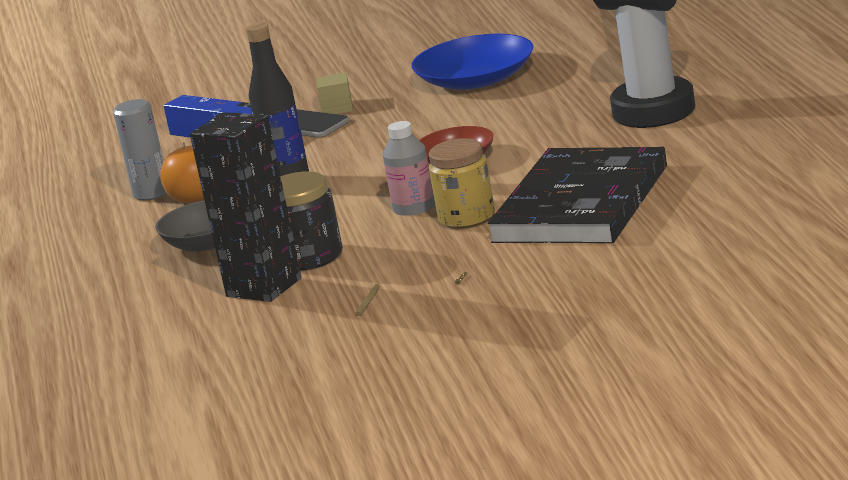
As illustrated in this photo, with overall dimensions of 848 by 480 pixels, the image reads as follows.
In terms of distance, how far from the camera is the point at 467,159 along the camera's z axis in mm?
2974

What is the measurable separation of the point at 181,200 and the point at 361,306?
48.8cm

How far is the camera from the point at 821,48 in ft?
11.117

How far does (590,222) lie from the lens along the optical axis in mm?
2893

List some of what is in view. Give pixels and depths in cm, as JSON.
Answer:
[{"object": "jar", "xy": [461, 183], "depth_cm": 298.0}, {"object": "bottle", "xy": [407, 171], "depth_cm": 305.6}]

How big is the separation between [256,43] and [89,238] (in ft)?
1.144

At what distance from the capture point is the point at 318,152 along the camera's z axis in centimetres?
334.9

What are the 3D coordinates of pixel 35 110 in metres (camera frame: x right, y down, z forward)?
(-0.613, -0.204, 3.732)

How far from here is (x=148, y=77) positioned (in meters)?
3.787

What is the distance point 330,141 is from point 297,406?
816 millimetres

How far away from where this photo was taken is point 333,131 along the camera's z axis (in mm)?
3416

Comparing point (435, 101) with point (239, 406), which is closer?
point (239, 406)

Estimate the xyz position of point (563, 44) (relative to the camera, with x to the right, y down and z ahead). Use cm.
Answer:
(21.2, -29.7, 359.3)

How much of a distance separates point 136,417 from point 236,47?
128.3cm

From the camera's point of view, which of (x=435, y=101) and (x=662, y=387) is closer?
(x=662, y=387)

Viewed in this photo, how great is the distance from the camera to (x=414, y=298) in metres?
2.843

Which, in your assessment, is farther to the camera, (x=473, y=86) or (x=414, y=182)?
(x=473, y=86)

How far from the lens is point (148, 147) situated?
3259 mm
